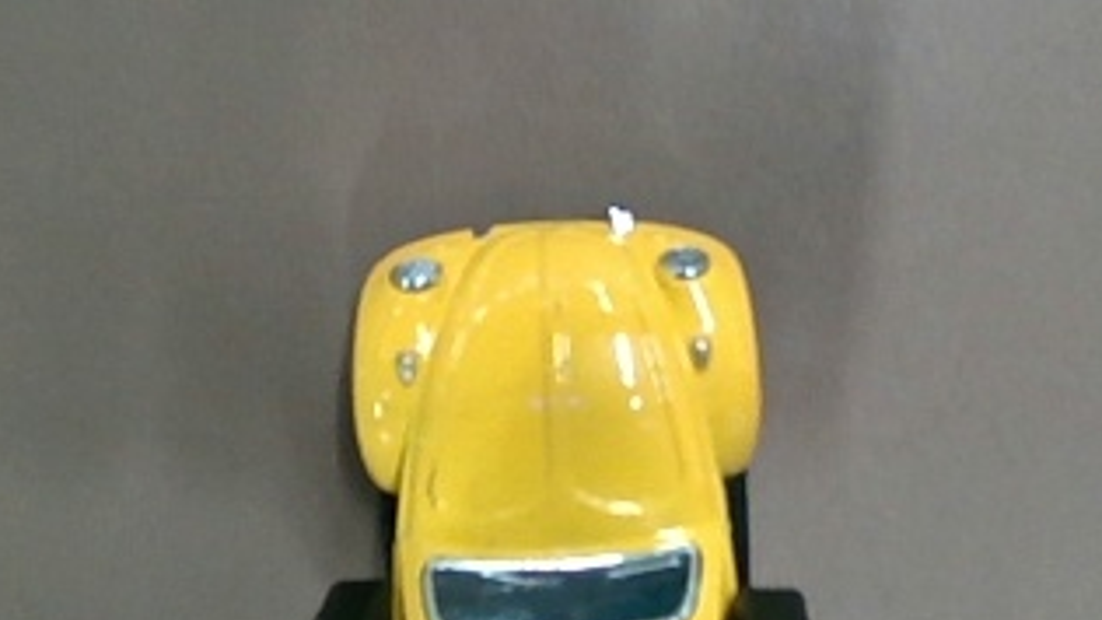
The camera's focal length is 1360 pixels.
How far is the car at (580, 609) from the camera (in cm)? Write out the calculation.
Real size ≈ 3.6 cm
Edges: (393, 609), (732, 609)
Size in pixels = 732 - 393 = 339 px
Depth = focal length · real size / size in pixels = 1360 · 3.6 / 339 = 14.4 cm
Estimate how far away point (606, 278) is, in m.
0.152
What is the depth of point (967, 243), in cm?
17.4
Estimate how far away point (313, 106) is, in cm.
16.7
